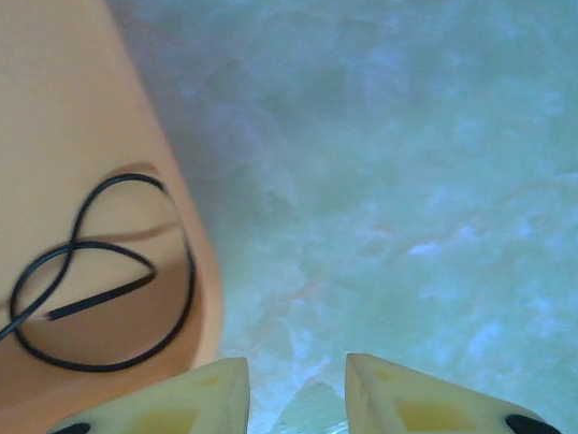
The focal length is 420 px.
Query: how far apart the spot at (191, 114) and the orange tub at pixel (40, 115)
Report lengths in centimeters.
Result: Roughly 6.7 centimeters.
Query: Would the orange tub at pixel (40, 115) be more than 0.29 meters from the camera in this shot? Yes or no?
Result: No.
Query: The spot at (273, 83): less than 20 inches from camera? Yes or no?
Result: Yes.
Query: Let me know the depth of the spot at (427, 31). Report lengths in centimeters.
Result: It's roughly 20.5 centimeters from the lens.
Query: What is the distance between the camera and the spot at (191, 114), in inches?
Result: 7.7 inches, roughly.
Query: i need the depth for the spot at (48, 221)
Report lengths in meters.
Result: About 0.187 meters from the camera.
